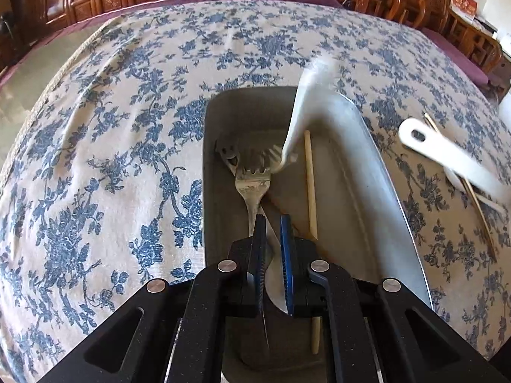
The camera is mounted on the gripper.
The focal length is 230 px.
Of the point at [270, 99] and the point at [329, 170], the point at [329, 170] is lower.
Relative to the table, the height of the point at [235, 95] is 0.050 m.
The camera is 0.169 m above the table.
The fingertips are 0.043 m off the table.
